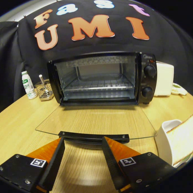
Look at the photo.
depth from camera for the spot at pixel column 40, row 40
59.3 cm
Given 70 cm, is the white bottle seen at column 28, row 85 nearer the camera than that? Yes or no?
yes
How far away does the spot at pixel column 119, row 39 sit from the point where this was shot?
56.0 cm
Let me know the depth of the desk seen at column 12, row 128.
20.9 cm
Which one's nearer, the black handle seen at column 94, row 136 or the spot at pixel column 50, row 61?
the black handle seen at column 94, row 136
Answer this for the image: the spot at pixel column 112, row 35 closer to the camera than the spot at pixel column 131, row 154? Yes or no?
no
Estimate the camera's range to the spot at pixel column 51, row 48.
64.4 cm
